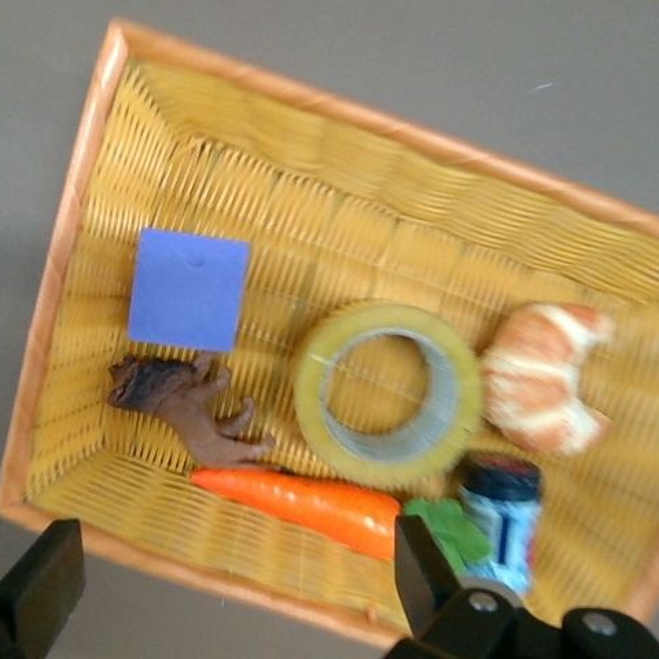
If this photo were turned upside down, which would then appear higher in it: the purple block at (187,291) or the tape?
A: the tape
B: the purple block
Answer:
A
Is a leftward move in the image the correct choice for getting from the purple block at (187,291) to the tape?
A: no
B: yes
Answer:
A
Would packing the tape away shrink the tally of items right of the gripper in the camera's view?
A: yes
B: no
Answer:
A
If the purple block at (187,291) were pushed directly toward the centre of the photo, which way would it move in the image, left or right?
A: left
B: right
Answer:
B
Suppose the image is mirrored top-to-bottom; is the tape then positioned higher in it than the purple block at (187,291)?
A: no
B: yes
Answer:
B
